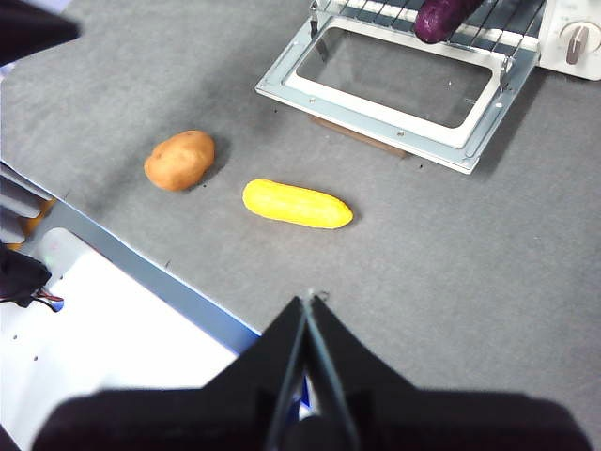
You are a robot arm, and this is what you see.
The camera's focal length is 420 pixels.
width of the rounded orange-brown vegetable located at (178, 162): 6.5 centimetres
